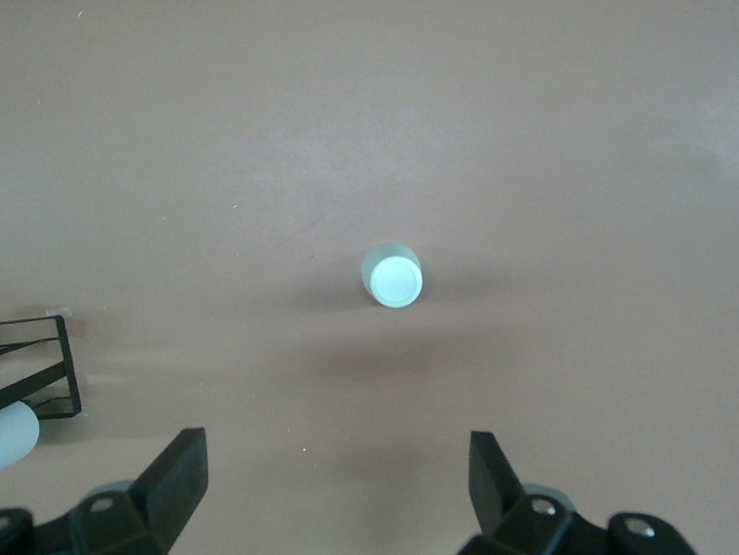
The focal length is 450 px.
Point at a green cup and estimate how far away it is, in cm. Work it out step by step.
Pixel: (392, 279)
Edge pixels: (364, 285), (420, 266)
Apparent size = √((420 − 364)² + (285 − 266)²) = 59 px
True size ≈ 6.4 cm
Distance = focal length × true size / apparent size = 450 × 6.4 / 59 = 48.8 cm
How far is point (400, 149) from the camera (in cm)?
54.0
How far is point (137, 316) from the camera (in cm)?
55.8
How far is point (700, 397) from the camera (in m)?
0.594
